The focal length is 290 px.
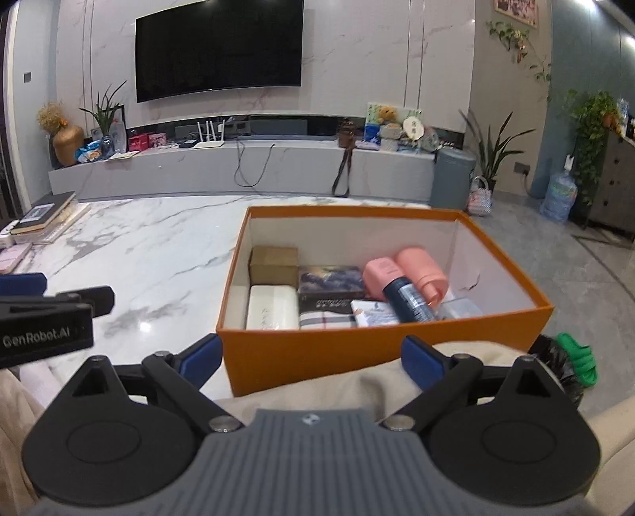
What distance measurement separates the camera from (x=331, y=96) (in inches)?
68.96

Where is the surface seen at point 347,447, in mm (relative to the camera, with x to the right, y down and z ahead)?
(6, 33, 48)

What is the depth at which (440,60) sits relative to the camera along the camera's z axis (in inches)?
60.53

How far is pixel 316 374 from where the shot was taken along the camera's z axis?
0.214 meters

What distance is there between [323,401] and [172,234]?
496mm

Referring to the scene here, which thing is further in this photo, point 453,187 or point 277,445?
point 453,187

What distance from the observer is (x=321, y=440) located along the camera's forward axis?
50 mm

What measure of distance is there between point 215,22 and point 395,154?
4.914ft

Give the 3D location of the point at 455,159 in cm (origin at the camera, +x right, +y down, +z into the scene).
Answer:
(82.3, -62.3, 150.0)

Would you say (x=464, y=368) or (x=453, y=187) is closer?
(x=464, y=368)

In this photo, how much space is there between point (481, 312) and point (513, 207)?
226.3 cm

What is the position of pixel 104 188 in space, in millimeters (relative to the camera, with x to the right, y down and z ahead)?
(-1629, -620, 1865)

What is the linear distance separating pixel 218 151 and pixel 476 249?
176.6 cm

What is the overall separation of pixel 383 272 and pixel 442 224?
0.117m

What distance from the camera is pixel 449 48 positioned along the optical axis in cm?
147.3

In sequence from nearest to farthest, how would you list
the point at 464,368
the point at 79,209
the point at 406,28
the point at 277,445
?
the point at 277,445 → the point at 464,368 → the point at 79,209 → the point at 406,28

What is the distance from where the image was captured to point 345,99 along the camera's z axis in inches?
69.11

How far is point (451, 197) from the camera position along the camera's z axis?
5.339ft

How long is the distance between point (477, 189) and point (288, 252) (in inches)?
69.29

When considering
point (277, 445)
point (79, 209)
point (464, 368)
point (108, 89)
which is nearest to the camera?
point (277, 445)

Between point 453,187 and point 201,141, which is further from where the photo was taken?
point 201,141

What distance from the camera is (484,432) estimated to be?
4.8 cm

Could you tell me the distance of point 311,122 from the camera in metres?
1.890
